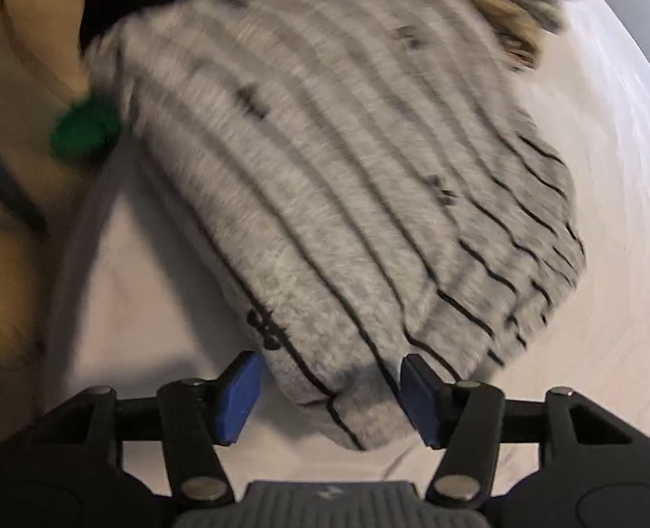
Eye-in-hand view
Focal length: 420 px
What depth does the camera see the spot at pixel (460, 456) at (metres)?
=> Close to 0.06 m.
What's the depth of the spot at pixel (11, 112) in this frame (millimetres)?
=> Depth: 728 mm.
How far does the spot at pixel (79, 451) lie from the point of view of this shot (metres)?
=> I'd estimate 0.06 m.
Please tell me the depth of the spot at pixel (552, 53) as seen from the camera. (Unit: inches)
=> I'd estimate 20 in.
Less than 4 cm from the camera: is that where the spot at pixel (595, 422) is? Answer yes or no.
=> no
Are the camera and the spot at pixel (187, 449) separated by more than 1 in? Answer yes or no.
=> yes
